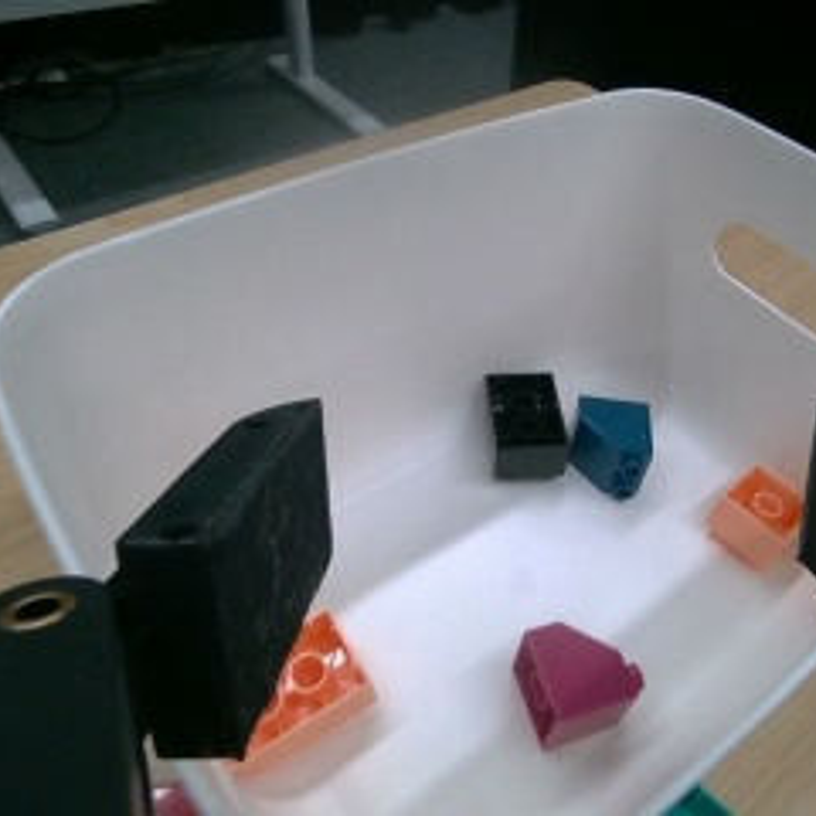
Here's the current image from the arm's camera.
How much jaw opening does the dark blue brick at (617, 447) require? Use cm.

3.5cm

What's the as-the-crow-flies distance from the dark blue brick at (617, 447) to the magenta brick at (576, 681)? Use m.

0.104m

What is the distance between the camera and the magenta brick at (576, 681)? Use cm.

23.8cm

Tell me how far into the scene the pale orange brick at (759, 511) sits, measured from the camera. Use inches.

12.0in

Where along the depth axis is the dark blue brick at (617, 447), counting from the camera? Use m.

0.308m

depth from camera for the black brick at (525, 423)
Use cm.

32.3cm

